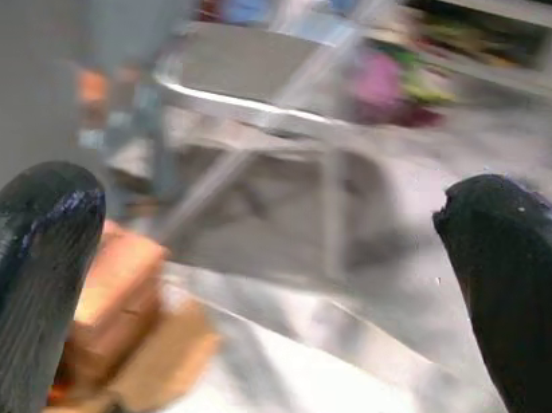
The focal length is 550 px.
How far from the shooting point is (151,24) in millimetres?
933

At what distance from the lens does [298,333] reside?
1078mm

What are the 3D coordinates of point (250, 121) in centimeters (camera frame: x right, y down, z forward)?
(-4.7, -15.5, 97.2)

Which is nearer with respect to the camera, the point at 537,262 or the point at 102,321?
the point at 537,262

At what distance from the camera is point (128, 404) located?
0.857m

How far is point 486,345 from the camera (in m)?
0.093

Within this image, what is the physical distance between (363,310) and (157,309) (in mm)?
427

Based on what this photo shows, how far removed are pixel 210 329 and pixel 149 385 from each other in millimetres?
170

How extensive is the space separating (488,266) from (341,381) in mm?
978

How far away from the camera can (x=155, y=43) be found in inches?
38.76

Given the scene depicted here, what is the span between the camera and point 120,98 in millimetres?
968

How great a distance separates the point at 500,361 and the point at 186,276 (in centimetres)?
107.8

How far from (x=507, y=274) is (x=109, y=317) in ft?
2.721

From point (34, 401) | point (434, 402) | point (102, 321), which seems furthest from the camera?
point (434, 402)

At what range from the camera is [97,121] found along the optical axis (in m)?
0.955

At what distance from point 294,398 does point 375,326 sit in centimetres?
24.2

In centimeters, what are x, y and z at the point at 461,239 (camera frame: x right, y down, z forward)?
(3.2, 0.6, 10.0)

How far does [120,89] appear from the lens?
3.103 ft

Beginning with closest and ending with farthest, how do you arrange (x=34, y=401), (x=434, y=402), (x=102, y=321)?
(x=34, y=401)
(x=102, y=321)
(x=434, y=402)

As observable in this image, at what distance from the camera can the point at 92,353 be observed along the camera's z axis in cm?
84.1

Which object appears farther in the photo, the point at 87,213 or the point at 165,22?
the point at 165,22

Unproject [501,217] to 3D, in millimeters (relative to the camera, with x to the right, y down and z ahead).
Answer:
(34, 2, 87)

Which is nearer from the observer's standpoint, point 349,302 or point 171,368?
point 171,368
